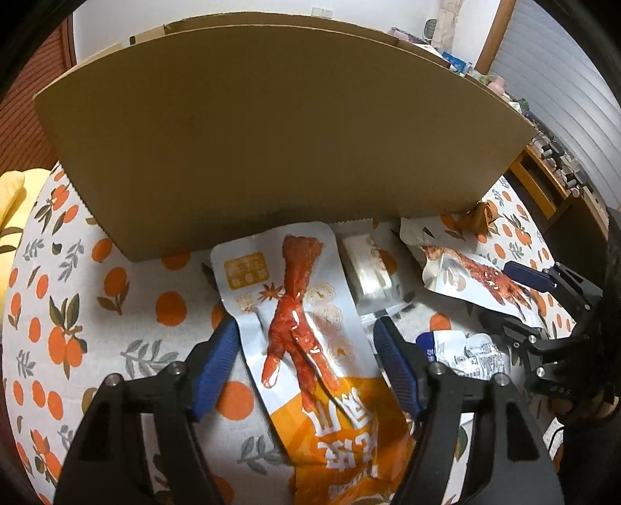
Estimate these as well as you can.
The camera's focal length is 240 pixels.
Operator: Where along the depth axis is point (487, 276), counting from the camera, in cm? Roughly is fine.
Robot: Point (487, 276) sits about 14 cm away.
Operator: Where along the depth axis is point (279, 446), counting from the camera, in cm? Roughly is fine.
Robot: Point (279, 446) sits about 9 cm away.
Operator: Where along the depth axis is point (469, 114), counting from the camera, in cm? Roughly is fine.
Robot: Point (469, 114) sits about 9 cm away.
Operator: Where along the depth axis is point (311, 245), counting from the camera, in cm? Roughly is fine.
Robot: Point (311, 245) sits about 13 cm away.
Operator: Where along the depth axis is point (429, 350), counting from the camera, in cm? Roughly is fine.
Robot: Point (429, 350) sits about 13 cm away.
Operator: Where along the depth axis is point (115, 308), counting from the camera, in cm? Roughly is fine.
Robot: Point (115, 308) sits about 11 cm away.
